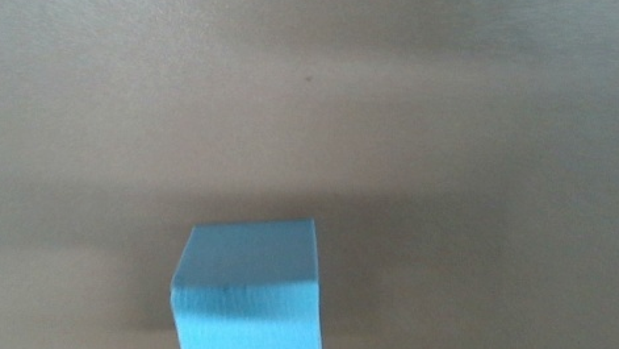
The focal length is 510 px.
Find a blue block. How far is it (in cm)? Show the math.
Location: (245, 287)
Edge pixels: (174, 320), (319, 313)
Apparent span = √((319 − 174)² + (320 − 313)²) = 145 px
Real span ≈ 5.3 cm
Distance from the camera = focal length × real span ÷ apparent span = 510 × 5.3 ÷ 145 = 18.6 cm
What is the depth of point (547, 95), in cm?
21.6
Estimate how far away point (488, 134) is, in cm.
22.3
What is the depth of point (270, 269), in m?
0.19
